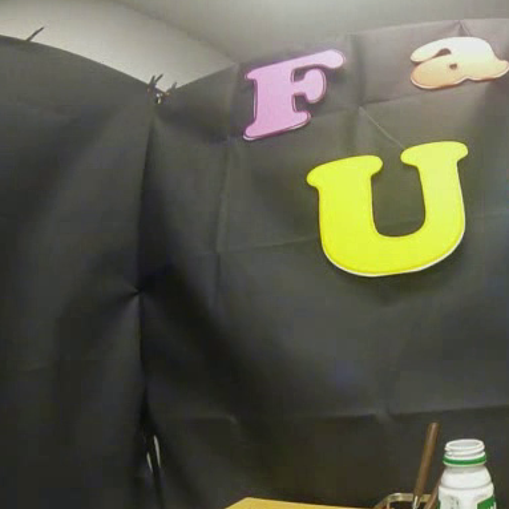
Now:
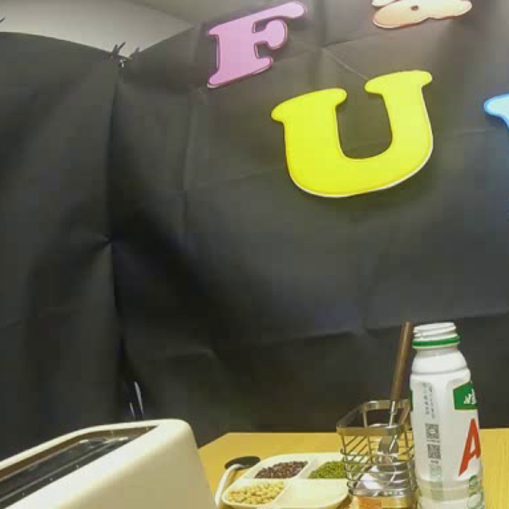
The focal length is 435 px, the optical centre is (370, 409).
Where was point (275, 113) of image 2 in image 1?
[310, 178]
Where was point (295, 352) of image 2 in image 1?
[318, 426]
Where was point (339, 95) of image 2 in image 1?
[375, 163]
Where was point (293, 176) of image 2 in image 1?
[326, 249]
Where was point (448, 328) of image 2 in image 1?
[476, 447]
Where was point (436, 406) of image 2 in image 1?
out of view
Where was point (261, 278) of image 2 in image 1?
[289, 351]
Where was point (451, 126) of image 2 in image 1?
[483, 205]
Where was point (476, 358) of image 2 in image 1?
[492, 443]
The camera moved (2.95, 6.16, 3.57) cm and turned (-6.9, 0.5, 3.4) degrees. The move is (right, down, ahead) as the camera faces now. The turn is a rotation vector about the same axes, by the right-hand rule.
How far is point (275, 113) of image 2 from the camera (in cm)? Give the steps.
In image 1: (310, 178)
Lens distortion: too large to triangulate
Depth: about 64.9 cm
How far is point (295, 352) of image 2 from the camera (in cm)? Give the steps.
In image 1: (318, 426)
Lens distortion: too large to triangulate
Depth: about 76.3 cm
